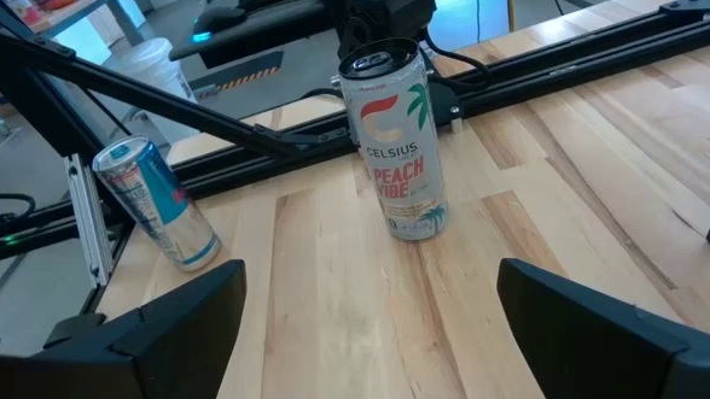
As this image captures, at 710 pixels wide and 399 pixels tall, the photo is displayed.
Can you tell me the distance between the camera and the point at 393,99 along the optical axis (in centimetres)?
25.0

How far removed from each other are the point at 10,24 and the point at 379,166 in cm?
37.0

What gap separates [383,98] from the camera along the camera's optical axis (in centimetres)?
24.9

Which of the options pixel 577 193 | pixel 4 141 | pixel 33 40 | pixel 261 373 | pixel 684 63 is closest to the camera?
pixel 261 373

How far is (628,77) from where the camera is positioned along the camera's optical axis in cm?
42.6

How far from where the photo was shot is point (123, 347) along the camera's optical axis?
0.192 feet

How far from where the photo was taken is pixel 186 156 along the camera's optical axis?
22.67 inches

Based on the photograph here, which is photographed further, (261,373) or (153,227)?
(153,227)

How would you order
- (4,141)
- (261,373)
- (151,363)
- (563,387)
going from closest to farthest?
(151,363) < (563,387) < (261,373) < (4,141)

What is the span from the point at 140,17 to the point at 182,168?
538.2 cm

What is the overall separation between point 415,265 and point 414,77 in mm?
150

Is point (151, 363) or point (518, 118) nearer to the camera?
point (151, 363)

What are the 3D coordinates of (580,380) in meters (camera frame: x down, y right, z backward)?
(0.036, 0.044, -0.078)

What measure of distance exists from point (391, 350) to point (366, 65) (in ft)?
0.637

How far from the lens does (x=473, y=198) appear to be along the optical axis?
1.179 ft

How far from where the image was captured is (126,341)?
60 millimetres

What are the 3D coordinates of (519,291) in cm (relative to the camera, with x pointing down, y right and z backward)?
(2.3, 4.0, -9.7)

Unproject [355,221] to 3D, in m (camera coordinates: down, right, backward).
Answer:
(0.021, 0.000, -0.380)

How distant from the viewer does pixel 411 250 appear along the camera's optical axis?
1.099ft

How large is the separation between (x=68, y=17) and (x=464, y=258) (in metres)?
2.122

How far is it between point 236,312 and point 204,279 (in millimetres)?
14

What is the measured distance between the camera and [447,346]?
265 millimetres

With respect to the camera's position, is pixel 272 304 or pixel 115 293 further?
pixel 115 293
